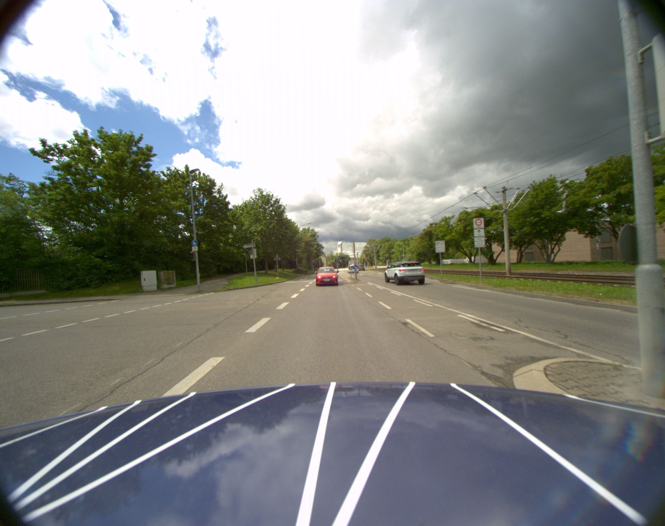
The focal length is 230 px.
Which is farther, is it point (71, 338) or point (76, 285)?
point (76, 285)

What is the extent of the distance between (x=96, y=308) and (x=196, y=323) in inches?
322

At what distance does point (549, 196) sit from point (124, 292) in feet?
111

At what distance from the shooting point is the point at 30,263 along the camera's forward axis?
14.6 meters

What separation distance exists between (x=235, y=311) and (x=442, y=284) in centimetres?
1326

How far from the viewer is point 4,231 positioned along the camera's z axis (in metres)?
13.4

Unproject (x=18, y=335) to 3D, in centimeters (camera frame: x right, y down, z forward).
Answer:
(-885, 195, 656)

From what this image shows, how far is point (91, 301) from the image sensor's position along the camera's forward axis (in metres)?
13.2

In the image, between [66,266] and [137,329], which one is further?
[66,266]

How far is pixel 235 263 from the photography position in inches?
1345

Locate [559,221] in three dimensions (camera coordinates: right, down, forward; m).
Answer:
(20.34, -4.00, 21.00)

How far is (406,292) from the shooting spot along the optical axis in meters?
12.9

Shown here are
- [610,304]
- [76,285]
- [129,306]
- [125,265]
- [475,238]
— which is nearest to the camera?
[610,304]

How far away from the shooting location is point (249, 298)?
521 inches

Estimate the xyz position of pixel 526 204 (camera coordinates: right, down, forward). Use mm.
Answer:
(19141, -6024, 23185)

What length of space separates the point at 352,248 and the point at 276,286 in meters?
7.52

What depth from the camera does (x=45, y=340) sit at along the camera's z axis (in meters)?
5.96

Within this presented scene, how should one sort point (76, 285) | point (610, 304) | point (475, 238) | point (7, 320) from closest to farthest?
point (610, 304), point (7, 320), point (475, 238), point (76, 285)

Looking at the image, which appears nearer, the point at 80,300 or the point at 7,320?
the point at 7,320

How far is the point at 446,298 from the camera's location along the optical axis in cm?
1022

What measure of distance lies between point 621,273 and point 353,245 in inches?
736

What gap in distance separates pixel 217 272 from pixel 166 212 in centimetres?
1264

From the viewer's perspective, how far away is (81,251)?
18763 mm
